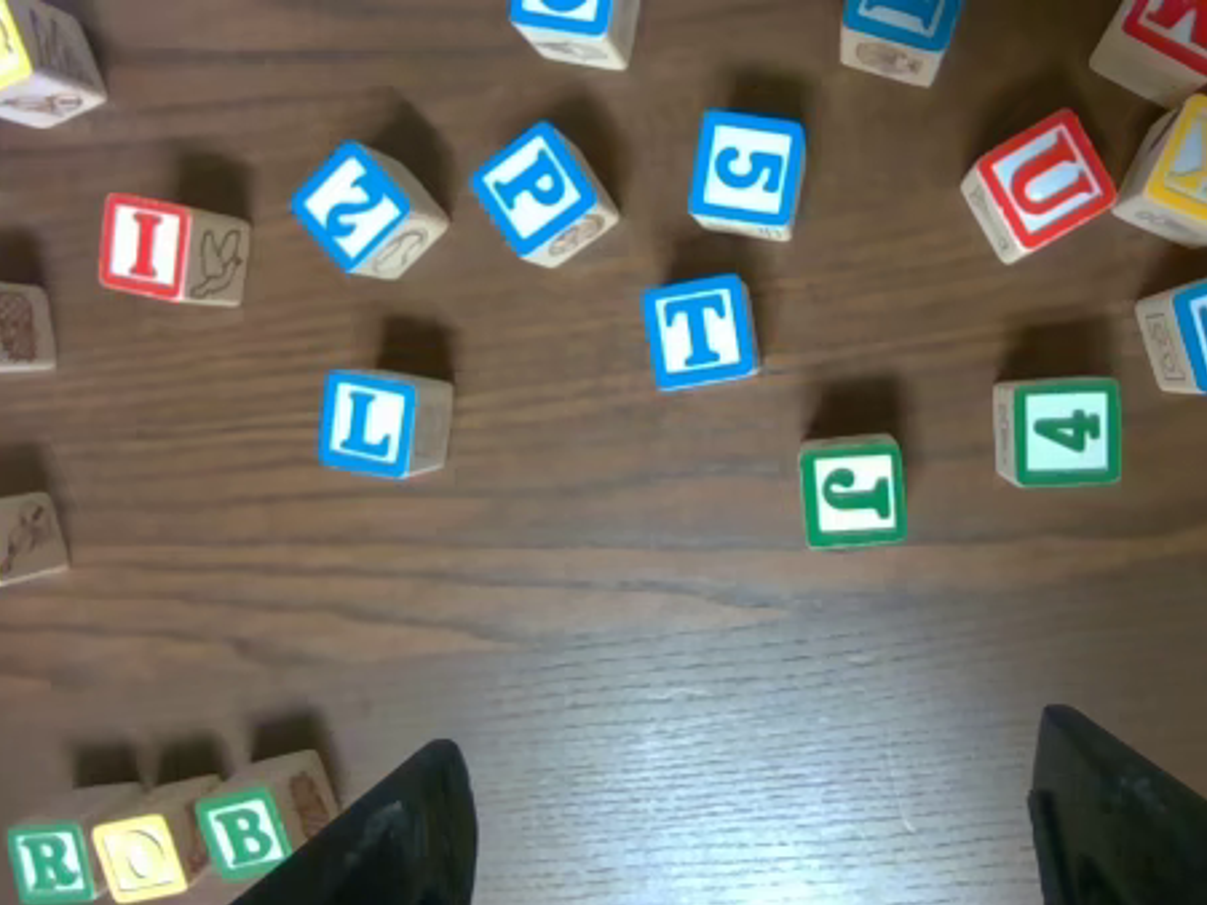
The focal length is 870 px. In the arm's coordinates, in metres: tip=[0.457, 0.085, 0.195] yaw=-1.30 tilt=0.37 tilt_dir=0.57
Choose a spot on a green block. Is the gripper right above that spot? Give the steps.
Green block: at (852, 467)
Going straight down, the gripper lands at: (796, 537)
Error right in the image ~ 0.018 m
Error up in the image ~ 0.026 m
Image right, in the arm's axes = (cos(yaw), sin(yaw)) = (cos(-1.30), sin(-1.30)) = (0.267, -0.964)
Image up, in the arm's axes = (-sin(yaw), cos(yaw)) = (0.964, 0.267)
Move = error right * image right + error up * image up = 0.018 * (0.267, -0.964) + 0.026 * (0.964, 0.267) = (0.030, -0.010) m
Goal = tip + move = (0.457, 0.085) + (0.030, -0.010) = (0.487, 0.075) m
Length of the move = sqrt(0.030**2 + (-0.010)**2) = 0.032 m
Lined up (within 0.02 m)? 0.032 >= 0.02, so no
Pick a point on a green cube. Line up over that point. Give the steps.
Green cube: at (1053, 416)
Going straight down, the gripper lands at: (796, 537)
Error right in the image ~ 0.075 m
Error up in the image ~ 0.041 m
Image right, in the arm's axes = (cos(yaw), sin(yaw)) = (cos(-1.30), sin(-1.30)) = (0.267, -0.964)
Image up, in the arm's axes = (-sin(yaw), cos(yaw)) = (0.964, 0.267)
Move = error right * image right + error up * image up = 0.075 * (0.267, -0.964) + 0.041 * (0.964, 0.267) = (0.060, -0.061) m
Goal = tip + move = (0.457, 0.085) + (0.060, -0.061) = (0.517, 0.024) m
Length of the move = sqrt(0.060**2 + (-0.061)**2) = 0.086 m
Lined up already (within 0.02 m)? 0.086 >= 0.02, so no
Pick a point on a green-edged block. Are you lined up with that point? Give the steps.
Green-edged block: at (54, 871)
Going straight down, the gripper lands at: (796, 537)
Error right in the image ~ -0.262 m
Error up in the image ~ -0.124 m
Image right, in the arm's axes = (cos(yaw), sin(yaw)) = (cos(-1.30), sin(-1.30)) = (0.267, -0.964)
Image up, in the arm's axes = (-sin(yaw), cos(yaw)) = (0.964, 0.267)
Move = error right * image right + error up * image up = -0.262 * (0.267, -0.964) + (-0.124) * (0.964, 0.267) = (-0.189, 0.219) m
Goal = tip + move = (0.457, 0.085) + (-0.189, 0.219) = (0.268, 0.304) m
Length of the move = sqrt((-0.189)**2 + 0.219**2) = 0.289 m
Lined up (within 0.02 m)? 0.289 >= 0.02, so no
